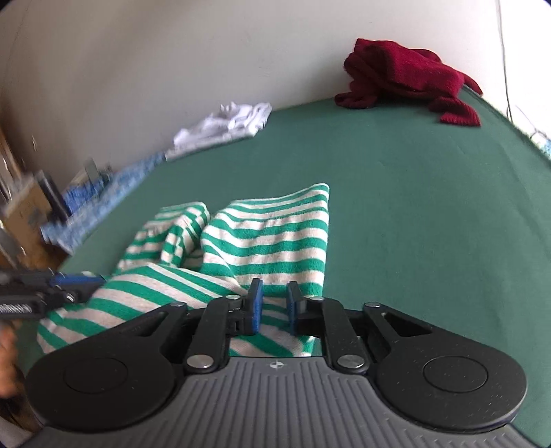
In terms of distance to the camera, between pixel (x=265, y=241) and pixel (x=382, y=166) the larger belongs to pixel (x=382, y=166).
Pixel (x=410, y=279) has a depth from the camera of 16 cm.
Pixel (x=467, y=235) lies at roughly 17 cm from the camera.
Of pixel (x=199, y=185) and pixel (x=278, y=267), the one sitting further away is pixel (x=199, y=185).
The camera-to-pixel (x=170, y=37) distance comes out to 53 cm.
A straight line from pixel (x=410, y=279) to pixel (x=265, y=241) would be 12 cm long.
